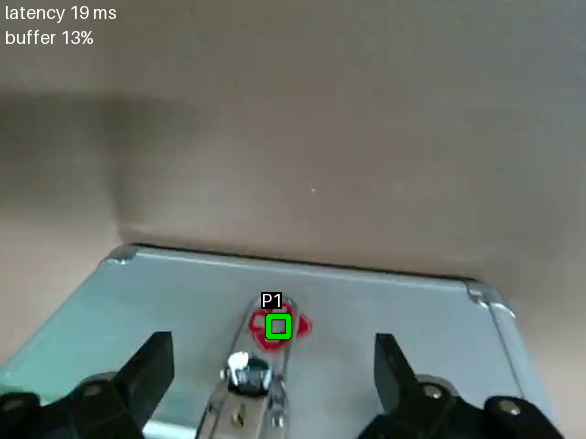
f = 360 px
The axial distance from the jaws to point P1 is 1.9 centimeters.
